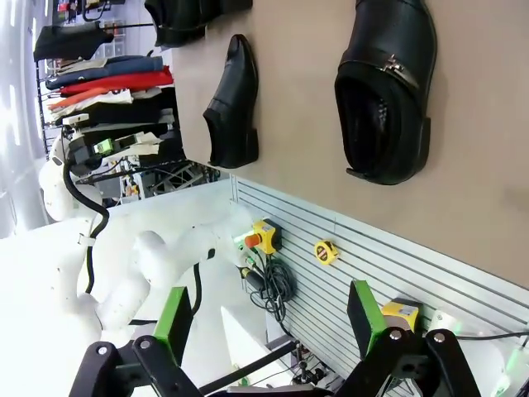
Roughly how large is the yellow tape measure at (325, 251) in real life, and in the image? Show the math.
Actual span ≈ 5.9 cm
Edges: (318, 241), (332, 261)
Span in the image = sqrt((332 - 318)^2 + (261 - 241)^2) = 24 px
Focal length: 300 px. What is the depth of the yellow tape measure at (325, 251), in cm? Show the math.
Depth = focal length * actual span / span in the image = 300 * 5.9 / 24 = 73.8 cm
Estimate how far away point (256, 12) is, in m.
0.498
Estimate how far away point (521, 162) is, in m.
0.217
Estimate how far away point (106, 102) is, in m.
1.534
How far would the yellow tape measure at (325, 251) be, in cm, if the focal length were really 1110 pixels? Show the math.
Depth = focal length * actual span / span in the image = 1110 * 5.9 / 24 = 272.9 cm
